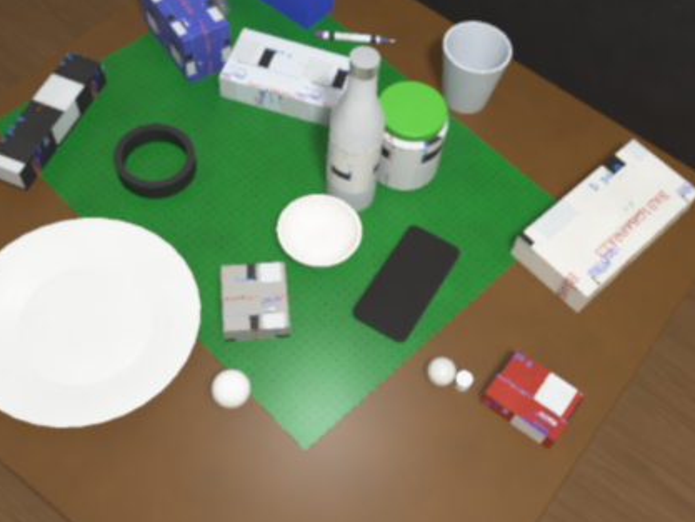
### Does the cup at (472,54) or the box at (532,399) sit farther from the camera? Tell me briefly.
The cup, by depth.

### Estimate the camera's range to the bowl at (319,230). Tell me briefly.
101.7 cm from the camera.

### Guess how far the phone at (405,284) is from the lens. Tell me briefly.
The camera is 98.3 cm from the phone at (405,284).

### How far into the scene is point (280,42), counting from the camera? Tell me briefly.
It's about 112.2 cm away.

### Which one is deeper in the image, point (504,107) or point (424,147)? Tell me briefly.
Point (504,107) is the farther one.

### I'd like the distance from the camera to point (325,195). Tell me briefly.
I'd estimate 101.0 cm.

